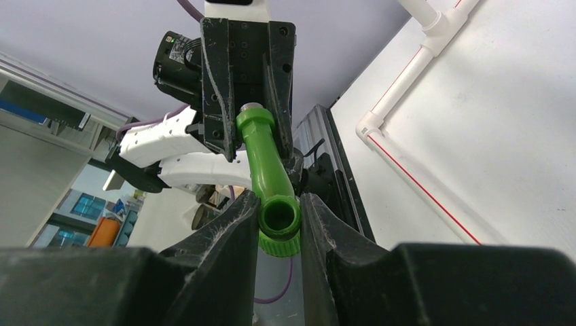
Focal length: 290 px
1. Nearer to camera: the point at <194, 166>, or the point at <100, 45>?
point at <194, 166>
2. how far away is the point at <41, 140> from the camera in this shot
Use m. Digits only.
2.867
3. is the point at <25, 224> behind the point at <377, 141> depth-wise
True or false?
True.
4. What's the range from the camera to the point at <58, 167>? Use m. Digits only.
2.830
